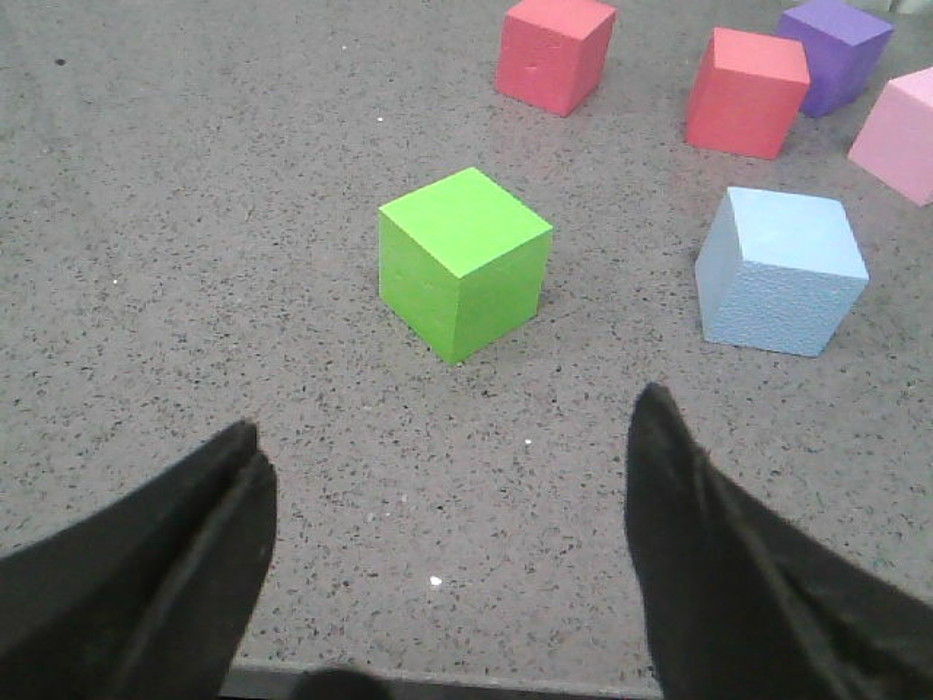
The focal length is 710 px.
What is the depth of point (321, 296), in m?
0.38
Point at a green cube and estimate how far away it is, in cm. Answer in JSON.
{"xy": [464, 261], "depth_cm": 31.6}
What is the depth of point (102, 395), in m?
0.33
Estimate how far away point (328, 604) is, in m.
0.27
